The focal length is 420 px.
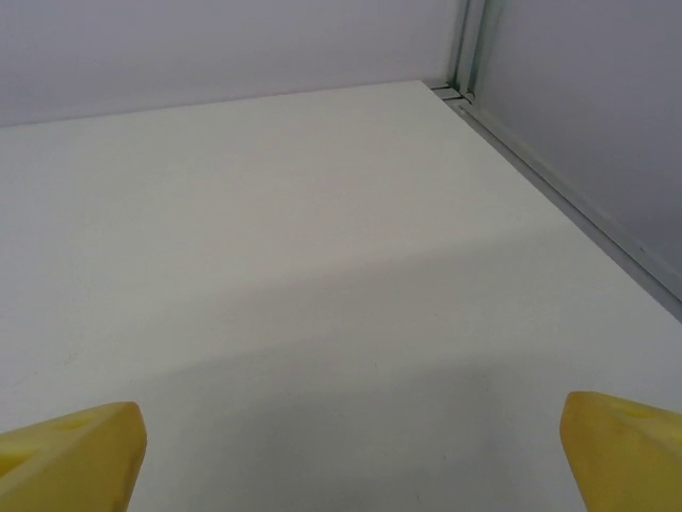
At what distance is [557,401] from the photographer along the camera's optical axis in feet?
0.716

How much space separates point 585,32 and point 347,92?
241 millimetres

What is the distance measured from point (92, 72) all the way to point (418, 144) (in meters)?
0.331

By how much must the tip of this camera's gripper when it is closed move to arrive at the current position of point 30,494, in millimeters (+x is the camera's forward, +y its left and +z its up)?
(-30, 49, -1)

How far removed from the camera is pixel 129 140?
0.398 m

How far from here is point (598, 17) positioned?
0.352 metres

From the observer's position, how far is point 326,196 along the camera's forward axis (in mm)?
341

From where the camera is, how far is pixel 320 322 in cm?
25.3

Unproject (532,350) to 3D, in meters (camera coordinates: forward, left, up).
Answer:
(0.240, -0.110, -0.055)

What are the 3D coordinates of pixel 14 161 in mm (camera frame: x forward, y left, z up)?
(369, 295, 84)

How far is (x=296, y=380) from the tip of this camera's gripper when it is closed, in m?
0.139

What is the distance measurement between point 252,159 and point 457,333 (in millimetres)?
239

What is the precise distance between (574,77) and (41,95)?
0.516 m

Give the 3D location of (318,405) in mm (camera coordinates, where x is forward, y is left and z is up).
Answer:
(216, 13, -78)

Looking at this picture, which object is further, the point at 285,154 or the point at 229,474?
the point at 285,154

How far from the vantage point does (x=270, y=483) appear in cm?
18.9

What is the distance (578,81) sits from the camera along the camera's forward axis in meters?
0.382

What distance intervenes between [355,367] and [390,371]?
0.020 meters

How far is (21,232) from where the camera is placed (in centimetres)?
30.4

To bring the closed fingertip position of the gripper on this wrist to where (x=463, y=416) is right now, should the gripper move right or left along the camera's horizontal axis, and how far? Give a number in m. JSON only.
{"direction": "right", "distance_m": 0.060}

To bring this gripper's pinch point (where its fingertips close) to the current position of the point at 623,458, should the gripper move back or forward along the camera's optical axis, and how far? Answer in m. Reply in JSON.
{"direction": "back", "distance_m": 0.019}

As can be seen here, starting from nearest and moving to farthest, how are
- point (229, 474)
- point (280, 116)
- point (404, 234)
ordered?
point (229, 474) → point (404, 234) → point (280, 116)

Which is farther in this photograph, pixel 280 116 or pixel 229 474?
pixel 280 116

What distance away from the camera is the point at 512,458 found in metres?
0.197

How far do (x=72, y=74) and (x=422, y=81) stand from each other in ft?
1.295

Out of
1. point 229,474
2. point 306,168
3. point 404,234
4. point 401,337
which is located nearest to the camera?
point 229,474

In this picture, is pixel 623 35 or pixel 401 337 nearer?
pixel 401 337
